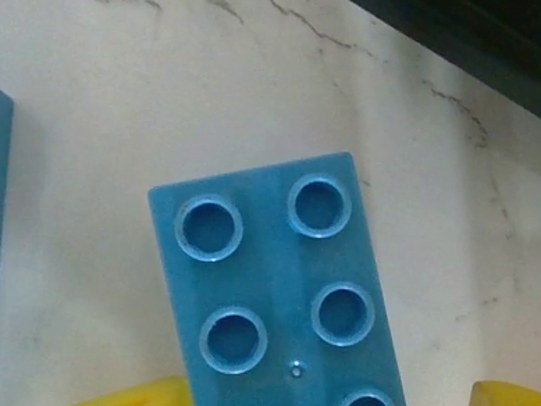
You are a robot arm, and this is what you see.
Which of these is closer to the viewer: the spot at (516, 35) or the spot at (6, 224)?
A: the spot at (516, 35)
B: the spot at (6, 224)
A
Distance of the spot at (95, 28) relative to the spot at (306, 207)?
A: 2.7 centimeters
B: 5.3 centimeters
B
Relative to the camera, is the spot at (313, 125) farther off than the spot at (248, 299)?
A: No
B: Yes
B
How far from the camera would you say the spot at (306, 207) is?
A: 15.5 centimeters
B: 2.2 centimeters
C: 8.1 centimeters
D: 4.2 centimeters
C
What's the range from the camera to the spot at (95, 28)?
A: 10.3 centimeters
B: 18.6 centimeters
A
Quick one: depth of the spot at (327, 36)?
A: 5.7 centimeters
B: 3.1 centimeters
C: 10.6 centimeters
C
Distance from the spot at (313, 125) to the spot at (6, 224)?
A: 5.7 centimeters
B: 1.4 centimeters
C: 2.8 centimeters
A
